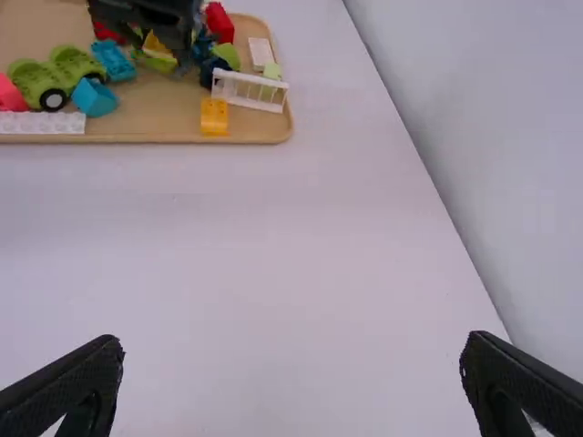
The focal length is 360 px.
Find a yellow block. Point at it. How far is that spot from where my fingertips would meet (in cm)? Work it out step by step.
Where the fingertips would meet: pixel (295, 353), depth ≈ 9.5 cm
Yellow block: pixel (213, 108), depth ≈ 43.9 cm
Forward = object depth - fingertip depth = 43.9 - 9.5 = 34.4 cm
Right of the fingertips ≈ -9.8 cm
Down from the fingertips ≈ -17.5 cm
Total distance = sqrt(forward^2 + right^2 + down^2) = sqrt(34.4^2 + (-9.8)^2 + (-17.5)^2) = 39.8 cm
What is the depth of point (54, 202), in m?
0.36
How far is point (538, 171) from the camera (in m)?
0.38
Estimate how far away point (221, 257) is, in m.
0.37
